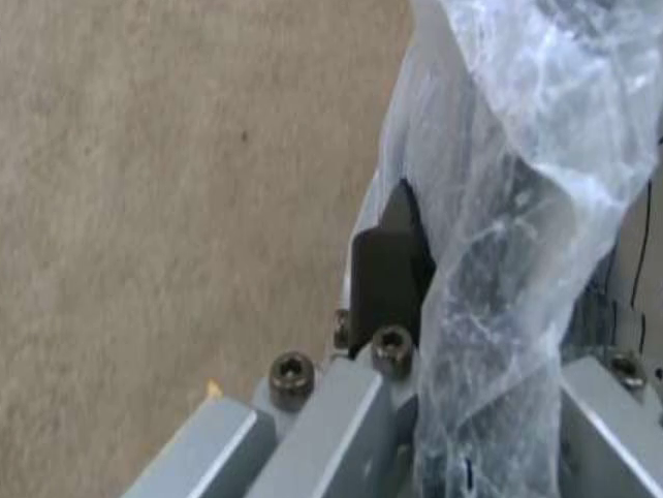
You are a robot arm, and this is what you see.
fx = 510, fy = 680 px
1. Distance of the surface at (x=59, y=449) relative to the surface at (x=159, y=21)?
About 296 millimeters
2. Distance of the surface at (x=6, y=21) relative to the surface at (x=296, y=299)?
About 348 millimeters
3. Distance of the surface at (x=126, y=373) relative to the surface at (x=158, y=403)?
About 33 millimeters
4. Need depth of the surface at (x=59, y=449) from the camera.
About 428 millimeters
5. Depth-wise, which is further back, the surface at (x=296, y=299) or the surface at (x=6, y=21)?
The surface at (x=6, y=21)
